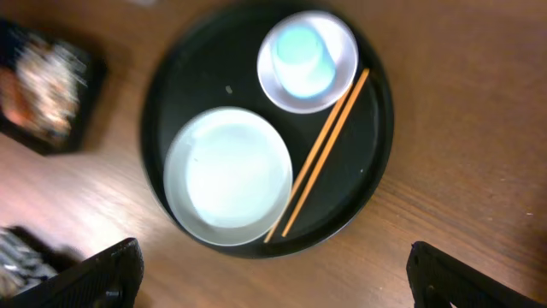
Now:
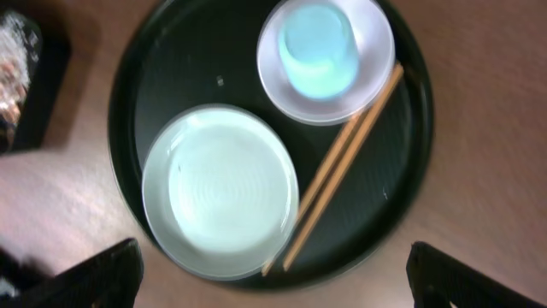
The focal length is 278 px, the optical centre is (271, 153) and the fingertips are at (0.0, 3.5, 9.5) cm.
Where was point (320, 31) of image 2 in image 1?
[301, 44]
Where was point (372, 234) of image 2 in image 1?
[352, 203]
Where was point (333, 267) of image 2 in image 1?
[322, 233]
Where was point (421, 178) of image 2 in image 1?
[387, 154]
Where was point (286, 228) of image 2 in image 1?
[283, 202]
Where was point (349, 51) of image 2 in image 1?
[325, 58]
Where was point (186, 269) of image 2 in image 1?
[201, 241]
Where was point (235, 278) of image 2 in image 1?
[243, 245]
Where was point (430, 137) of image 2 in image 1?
[392, 123]
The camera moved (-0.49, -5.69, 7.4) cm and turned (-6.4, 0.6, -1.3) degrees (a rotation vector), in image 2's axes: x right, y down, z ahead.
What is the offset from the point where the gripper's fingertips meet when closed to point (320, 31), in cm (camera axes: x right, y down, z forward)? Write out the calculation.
Match in image 1: (301, 44)
Lens distortion: small
With the camera's turn undone = (301, 44) rotated by (6.4, -0.6, 1.3) degrees = (303, 7)
Parallax in y = 7 − 31 = -24 px
Pixels from centre = 7 − 153 = -146 px
Depth = (focal length × move down − pixels from centre × move ahead) ÷ parallax = (278 × (-5.69) − (-146) × 7.4) ÷ (-24) = (-1581.82 − (-1080.4)) ÷ (-24) = -501.42 ÷ (-24) = 20.9 cm
Right of the camera ≈ 3.8 cm
Down from the camera ≈ -9.2 cm
Offset = (right, down, depth) − fingertips = (3.8, -9.2, 20.9) − (0.0, 3.5, 9.5) = (3.8, -12.7, 11.4) cm
Is that point where the fingertips would close? no
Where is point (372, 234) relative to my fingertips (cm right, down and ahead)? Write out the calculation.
Match in image 1: (352, 203)
Lens distortion: small
With the camera's turn undone = (352, 203) rotated by (6.4, -0.6, 1.3) degrees = (347, 173)
Parallax in y = 173 − 234 = -61 px
Pixels from centre = 173 − 153 = 20 px
Depth = (focal length × move down − pixels from centre × move ahead) ÷ parallax = (278 × (-5.69) − 20 × 7.4) ÷ (-61) = (-1581.82 − 148) ÷ (-61) = -1729.82 ÷ (-61) = 28.4 cm
Right of the camera = (x − centre x) × depth ÷ focal length = (372 − 271) × 28.4 ÷ 278 = 10.3 cm
Down from the camera = (y − centre y) × depth ÷ focal length = (234 − 153) × 28.4 ÷ 278 = 8.3 cm
Offset = (right, down, depth) − fingertips = (10.3, 8.3, 28.4) − (0.0, 3.5, 9.5) = (10.3, 4.8, 18.9) cm
Is that point where the fingertips would close? no
